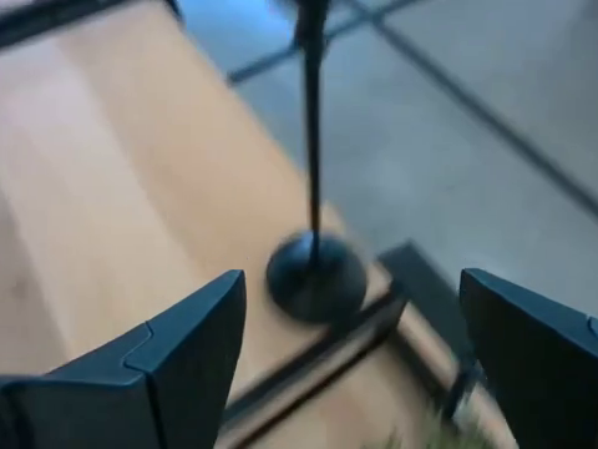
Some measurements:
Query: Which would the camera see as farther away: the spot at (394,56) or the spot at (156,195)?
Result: Looks like the spot at (394,56).
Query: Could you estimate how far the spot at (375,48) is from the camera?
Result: It's about 6.0 ft away.
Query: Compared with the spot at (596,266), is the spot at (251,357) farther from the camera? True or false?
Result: false
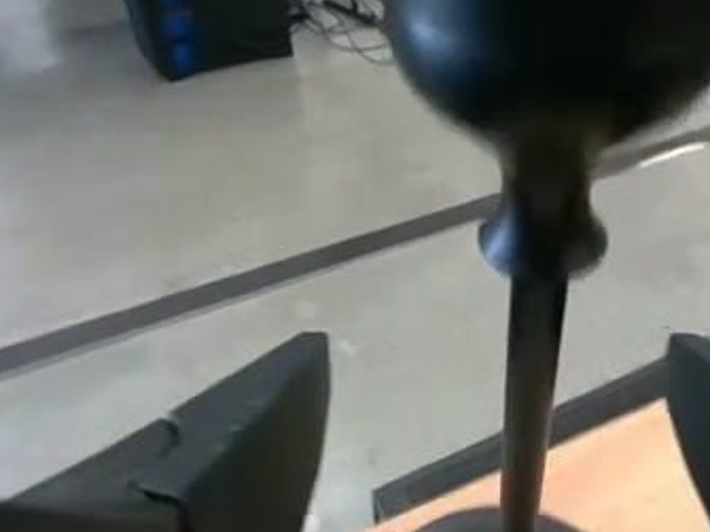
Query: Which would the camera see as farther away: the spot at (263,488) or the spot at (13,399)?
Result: Looks like the spot at (13,399).
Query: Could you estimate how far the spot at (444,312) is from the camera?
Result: It's about 5.0 ft away.
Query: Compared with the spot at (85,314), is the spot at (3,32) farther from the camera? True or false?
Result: true
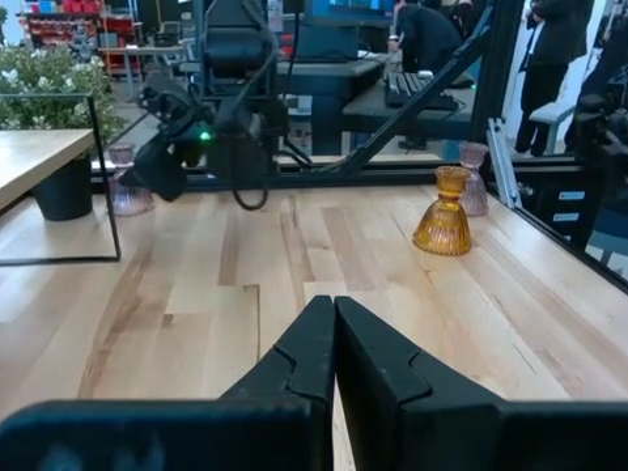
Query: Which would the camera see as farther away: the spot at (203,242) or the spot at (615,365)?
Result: Looks like the spot at (203,242).
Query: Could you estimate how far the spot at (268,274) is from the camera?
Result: It's about 1.5 ft away.
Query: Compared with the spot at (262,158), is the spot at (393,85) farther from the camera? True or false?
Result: true
